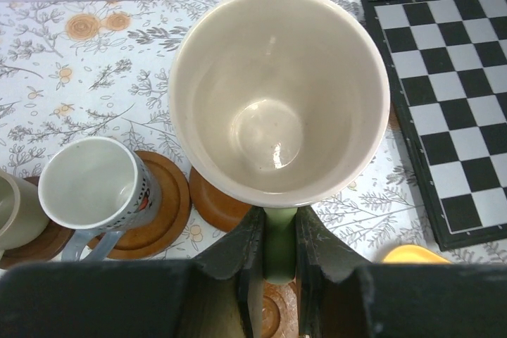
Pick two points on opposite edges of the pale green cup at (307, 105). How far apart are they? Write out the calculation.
Physical size: about 7.9 cm
Edges: (202, 175), (381, 57)
Size in the image = sqrt((381 - 202)^2 + (175 - 57)^2) = 214 px
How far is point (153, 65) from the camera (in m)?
0.354
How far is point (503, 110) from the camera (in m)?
0.343
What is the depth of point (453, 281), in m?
0.033
